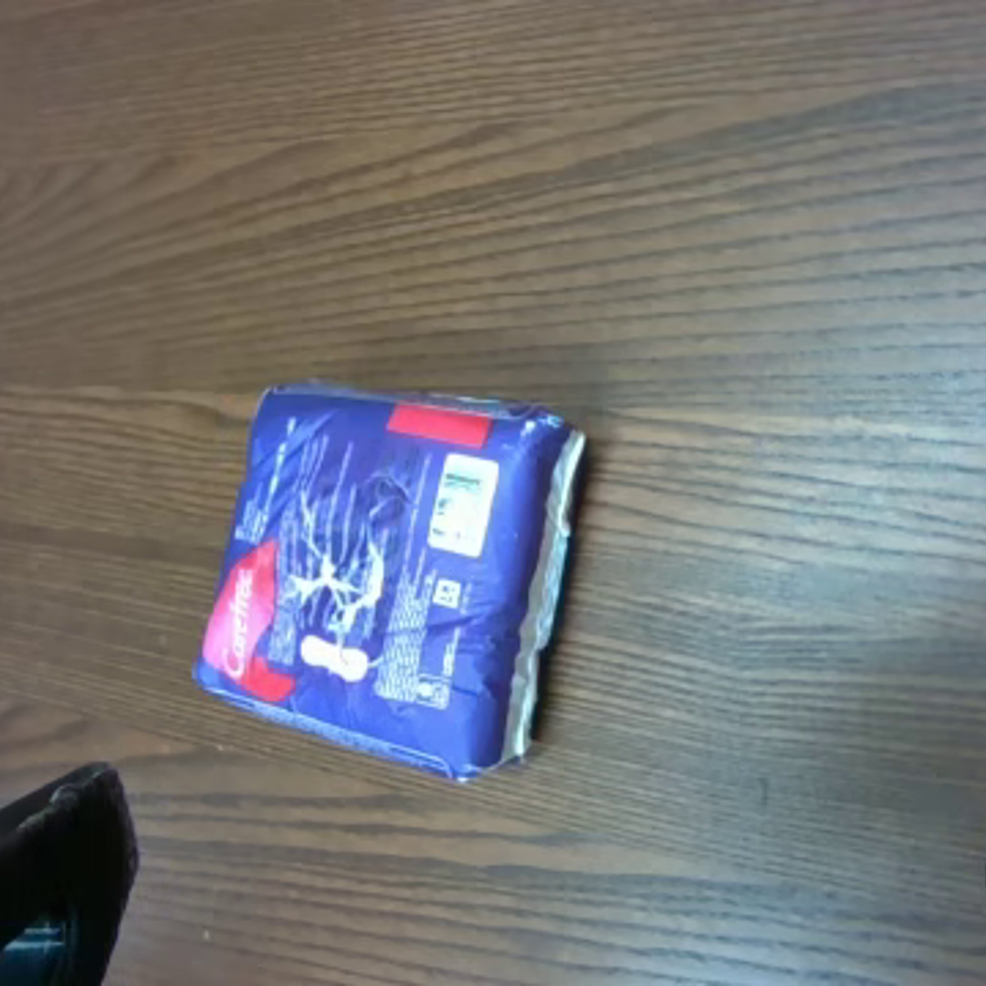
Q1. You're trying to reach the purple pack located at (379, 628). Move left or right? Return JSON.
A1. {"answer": "left"}

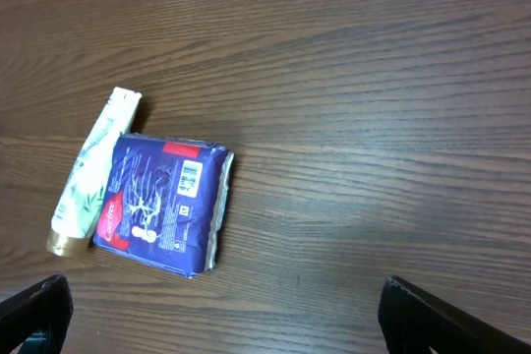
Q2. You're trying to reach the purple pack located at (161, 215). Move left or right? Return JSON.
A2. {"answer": "left"}

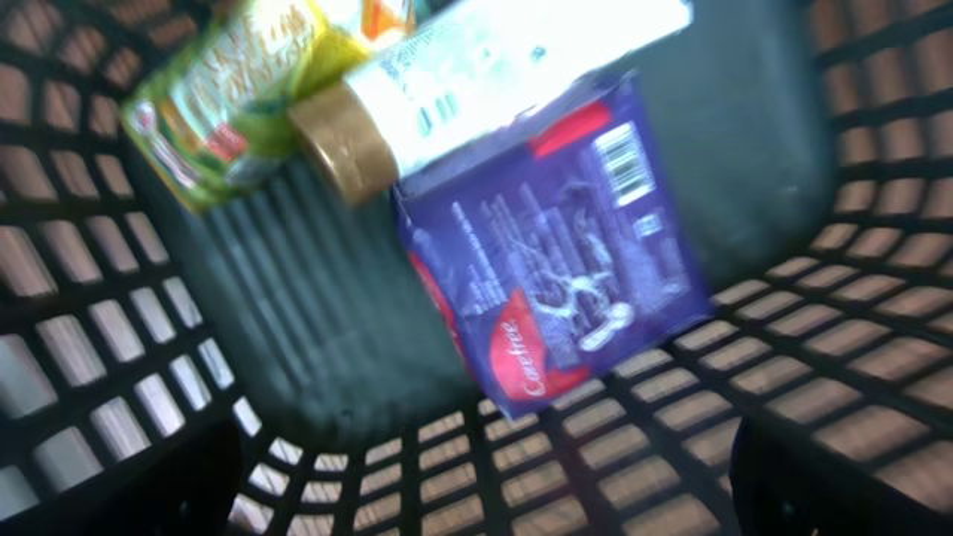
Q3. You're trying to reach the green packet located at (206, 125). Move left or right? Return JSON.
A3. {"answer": "left"}

